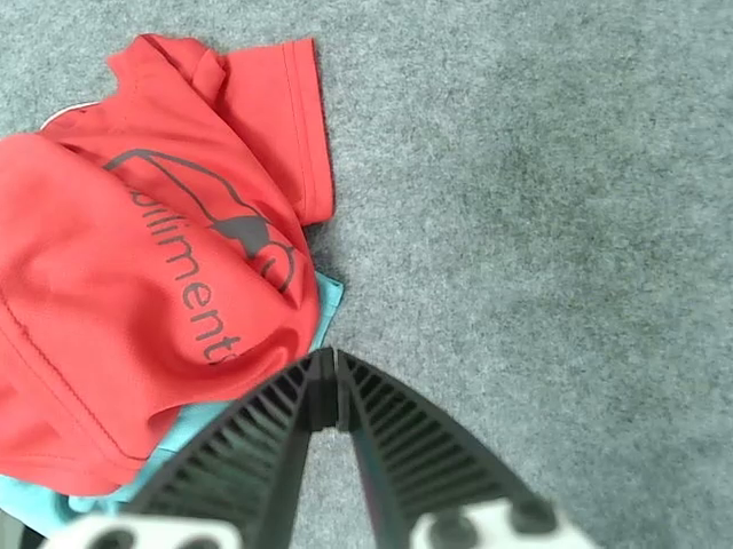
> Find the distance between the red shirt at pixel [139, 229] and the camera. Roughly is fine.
8 inches.
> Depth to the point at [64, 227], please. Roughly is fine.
8 inches.
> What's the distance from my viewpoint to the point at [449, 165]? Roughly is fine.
10 inches.
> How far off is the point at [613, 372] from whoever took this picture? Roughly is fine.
10 inches.
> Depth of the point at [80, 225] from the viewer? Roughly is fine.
8 inches.
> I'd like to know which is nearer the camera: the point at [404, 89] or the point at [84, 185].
The point at [84, 185].
